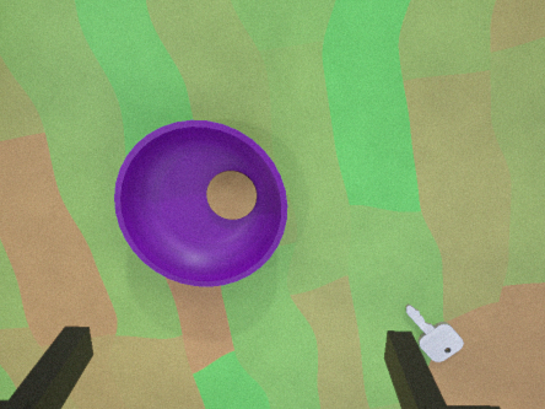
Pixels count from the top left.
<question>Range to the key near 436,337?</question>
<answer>26.5 cm</answer>
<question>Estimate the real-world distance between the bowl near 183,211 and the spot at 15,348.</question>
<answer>14.0 cm</answer>
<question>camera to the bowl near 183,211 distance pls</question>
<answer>24.8 cm</answer>
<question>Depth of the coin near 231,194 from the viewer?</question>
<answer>24.1 cm</answer>
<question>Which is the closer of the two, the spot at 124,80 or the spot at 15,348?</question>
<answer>the spot at 124,80</answer>
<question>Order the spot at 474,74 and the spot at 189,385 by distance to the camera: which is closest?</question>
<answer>the spot at 474,74</answer>
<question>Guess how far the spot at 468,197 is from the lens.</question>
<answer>24.5 cm</answer>
